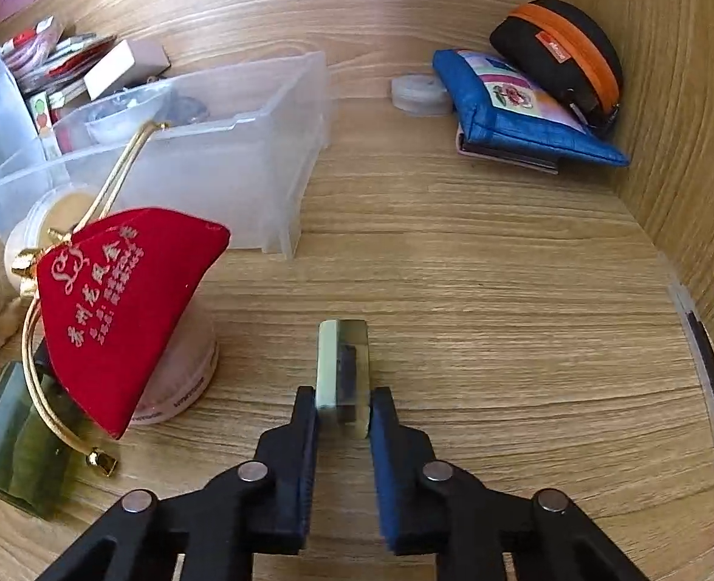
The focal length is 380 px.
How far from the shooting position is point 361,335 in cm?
12.8

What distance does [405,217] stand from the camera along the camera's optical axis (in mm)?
214

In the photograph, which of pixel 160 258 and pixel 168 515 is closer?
pixel 168 515

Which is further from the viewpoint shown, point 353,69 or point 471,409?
point 353,69

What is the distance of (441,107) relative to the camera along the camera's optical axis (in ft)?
1.093

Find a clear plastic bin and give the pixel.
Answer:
[223, 165]

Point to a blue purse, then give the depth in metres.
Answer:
(515,111), 0.211 metres

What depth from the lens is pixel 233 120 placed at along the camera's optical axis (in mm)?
139

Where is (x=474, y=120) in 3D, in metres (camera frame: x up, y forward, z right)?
(0.109, 0.214, 0.076)

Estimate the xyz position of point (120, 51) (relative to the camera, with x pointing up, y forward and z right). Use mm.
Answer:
(251, 270, -238)

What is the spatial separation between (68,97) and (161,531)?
428mm

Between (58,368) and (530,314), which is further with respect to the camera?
(530,314)

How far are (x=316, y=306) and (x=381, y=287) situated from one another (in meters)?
0.031

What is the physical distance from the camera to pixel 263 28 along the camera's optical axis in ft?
1.069

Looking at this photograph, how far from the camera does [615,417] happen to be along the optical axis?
4.65 inches

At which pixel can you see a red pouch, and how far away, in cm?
(126, 305), 9.9 cm

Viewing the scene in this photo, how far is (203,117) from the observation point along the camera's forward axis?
28.4 centimetres

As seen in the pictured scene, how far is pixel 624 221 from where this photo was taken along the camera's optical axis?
21.5 centimetres

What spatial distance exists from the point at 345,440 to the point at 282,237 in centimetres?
10.7
